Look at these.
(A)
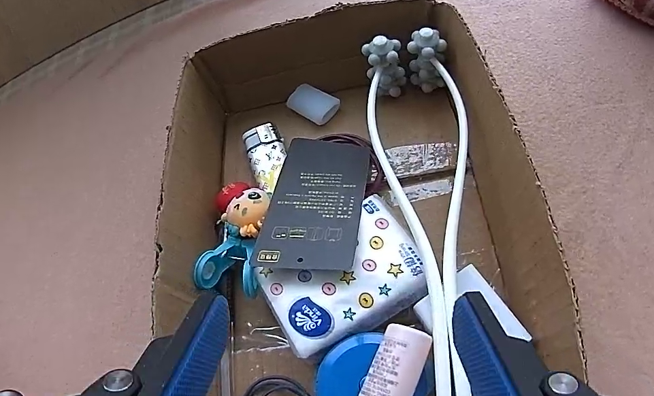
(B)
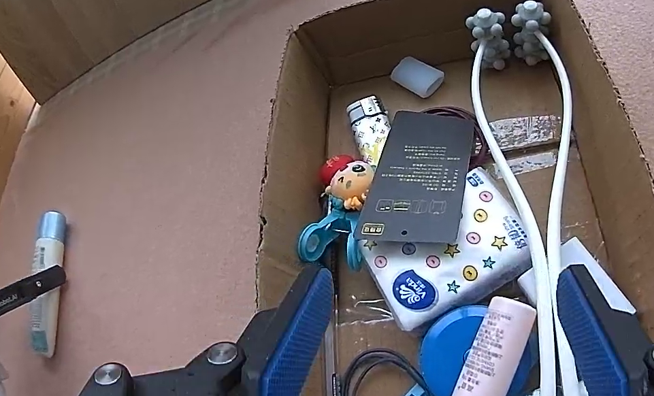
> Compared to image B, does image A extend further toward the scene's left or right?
right
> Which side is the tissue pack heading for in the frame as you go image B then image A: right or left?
left
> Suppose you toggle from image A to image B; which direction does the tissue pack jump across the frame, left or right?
right
